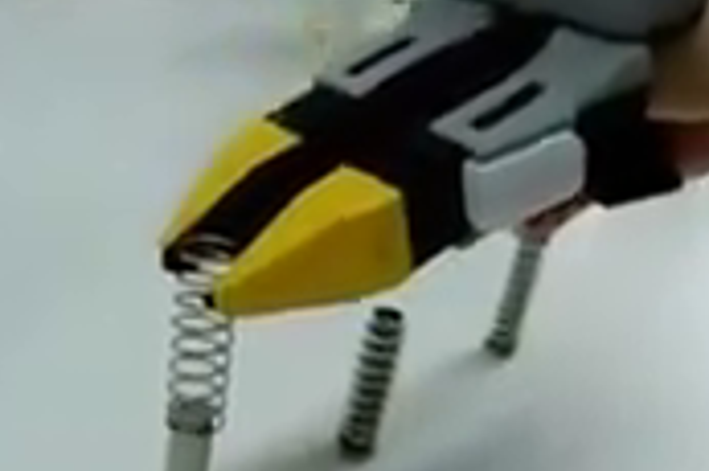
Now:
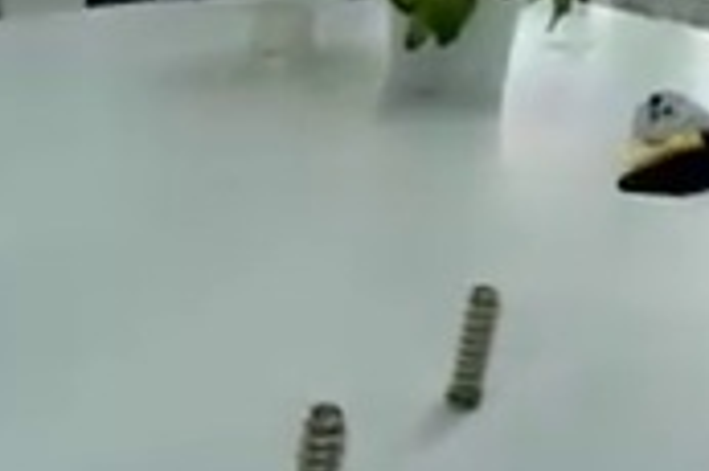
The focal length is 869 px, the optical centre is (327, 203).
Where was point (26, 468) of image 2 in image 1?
[74, 362]
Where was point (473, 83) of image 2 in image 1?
hidden
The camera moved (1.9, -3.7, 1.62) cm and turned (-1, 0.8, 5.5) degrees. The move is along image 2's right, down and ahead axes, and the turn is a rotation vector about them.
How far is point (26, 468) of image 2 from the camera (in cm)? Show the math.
In image 1: (74, 362)
Lens distortion: too large to triangulate
Estimated depth ~ 31.5 cm
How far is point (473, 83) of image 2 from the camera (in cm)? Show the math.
In image 1: hidden, so can't triangulate
Estimated depth ~ 92.1 cm
